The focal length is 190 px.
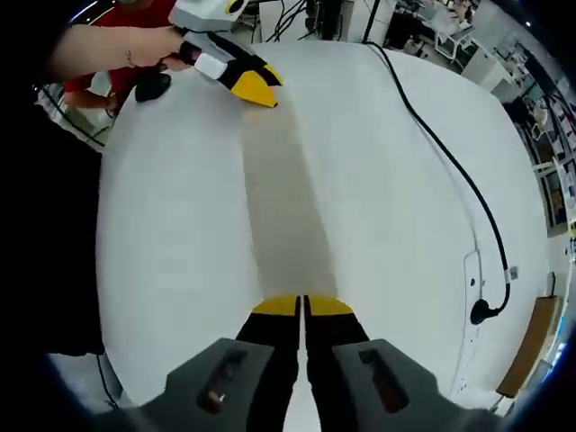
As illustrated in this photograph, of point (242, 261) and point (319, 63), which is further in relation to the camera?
point (319, 63)

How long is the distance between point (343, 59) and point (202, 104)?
251mm

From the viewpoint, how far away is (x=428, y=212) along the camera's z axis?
18.2 centimetres

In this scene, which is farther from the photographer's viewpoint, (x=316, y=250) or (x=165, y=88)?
(x=165, y=88)

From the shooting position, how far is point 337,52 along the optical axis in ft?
0.85

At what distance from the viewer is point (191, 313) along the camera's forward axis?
0.15 m

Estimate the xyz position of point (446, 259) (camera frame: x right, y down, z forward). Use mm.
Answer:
(175, 57, 167)

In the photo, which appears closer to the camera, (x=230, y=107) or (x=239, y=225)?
(x=239, y=225)

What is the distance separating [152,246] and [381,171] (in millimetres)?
272

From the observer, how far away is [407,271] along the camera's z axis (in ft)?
0.54

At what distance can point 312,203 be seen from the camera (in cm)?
18.2

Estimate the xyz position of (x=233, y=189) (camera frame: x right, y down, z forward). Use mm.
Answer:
(-65, -22, 185)

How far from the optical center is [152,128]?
0.21 meters

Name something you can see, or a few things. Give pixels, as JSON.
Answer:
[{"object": "black mouse", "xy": [153, 85]}, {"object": "plug", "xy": [481, 312]}]

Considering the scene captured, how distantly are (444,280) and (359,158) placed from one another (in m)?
0.17

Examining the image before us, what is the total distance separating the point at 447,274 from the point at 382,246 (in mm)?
101

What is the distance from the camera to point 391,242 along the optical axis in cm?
17.3

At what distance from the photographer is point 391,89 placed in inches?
9.24
